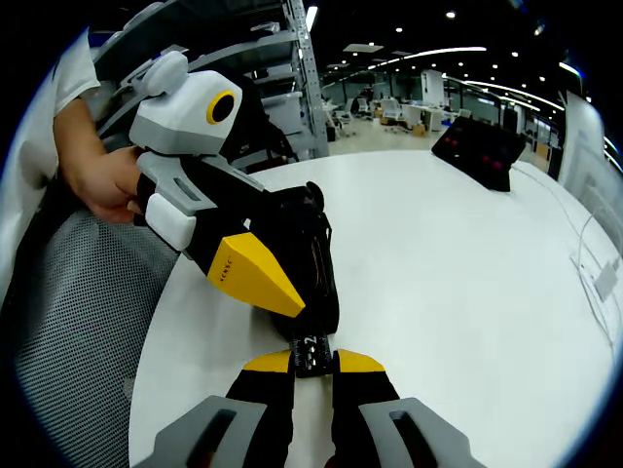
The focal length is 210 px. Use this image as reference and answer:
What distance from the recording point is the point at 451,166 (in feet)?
1.167

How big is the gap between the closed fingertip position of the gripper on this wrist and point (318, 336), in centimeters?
0.4

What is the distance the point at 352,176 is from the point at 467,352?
306mm

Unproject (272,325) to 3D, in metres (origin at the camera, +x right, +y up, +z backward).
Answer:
(-0.033, -0.061, -0.154)

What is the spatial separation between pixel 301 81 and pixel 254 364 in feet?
4.503

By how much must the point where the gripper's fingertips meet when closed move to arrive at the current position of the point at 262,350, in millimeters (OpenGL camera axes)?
(-42, -14, -11)

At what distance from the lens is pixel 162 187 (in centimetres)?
7.9

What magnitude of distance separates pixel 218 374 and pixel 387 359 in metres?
0.123

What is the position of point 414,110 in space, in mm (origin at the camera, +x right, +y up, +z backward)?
(1886, 2589, -2917)

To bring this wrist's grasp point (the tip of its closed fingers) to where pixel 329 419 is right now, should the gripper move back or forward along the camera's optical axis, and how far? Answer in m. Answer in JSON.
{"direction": "back", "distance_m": 0.030}

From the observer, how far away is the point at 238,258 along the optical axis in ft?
0.309

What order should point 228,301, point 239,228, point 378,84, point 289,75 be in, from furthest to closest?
point 378,84, point 289,75, point 228,301, point 239,228

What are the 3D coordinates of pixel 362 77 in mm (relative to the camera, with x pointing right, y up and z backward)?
(1257, 4419, -3884)

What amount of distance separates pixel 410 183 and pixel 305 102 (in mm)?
959

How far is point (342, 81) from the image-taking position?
3.997 meters

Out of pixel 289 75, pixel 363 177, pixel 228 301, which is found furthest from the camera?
pixel 289 75

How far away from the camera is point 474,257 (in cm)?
17.0

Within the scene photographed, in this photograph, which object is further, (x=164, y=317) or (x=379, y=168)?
(x=379, y=168)

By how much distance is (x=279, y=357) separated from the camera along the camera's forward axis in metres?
0.090

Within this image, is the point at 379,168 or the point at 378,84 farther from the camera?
the point at 378,84

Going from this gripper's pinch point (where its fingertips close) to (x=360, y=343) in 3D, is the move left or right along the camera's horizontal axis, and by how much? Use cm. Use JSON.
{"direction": "right", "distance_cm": 2.9}

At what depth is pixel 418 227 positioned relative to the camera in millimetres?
216

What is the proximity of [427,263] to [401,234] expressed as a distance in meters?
0.047

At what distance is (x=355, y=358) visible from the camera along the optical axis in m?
0.091

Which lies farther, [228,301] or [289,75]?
[289,75]

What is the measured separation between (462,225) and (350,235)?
5.82 inches

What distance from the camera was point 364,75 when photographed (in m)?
3.836
